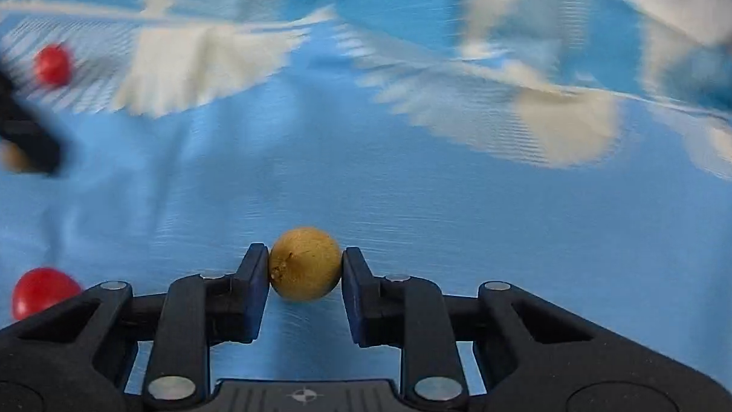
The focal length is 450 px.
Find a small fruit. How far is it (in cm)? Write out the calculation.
Location: (306, 257)
Endpoints: (305, 227), (305, 300)
Size in the image = 300 − 227 = 73 px
True size ≈ 2.2 cm
Distance = focal length × true size / size in the image = 450 × 2.2 / 73 = 13.6 cm
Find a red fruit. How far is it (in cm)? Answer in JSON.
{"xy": [54, 66], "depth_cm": 27.4}
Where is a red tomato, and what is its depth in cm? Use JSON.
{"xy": [44, 287], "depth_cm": 14.1}
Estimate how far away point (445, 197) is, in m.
0.237
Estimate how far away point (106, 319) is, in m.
0.075
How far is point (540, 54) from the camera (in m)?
0.397
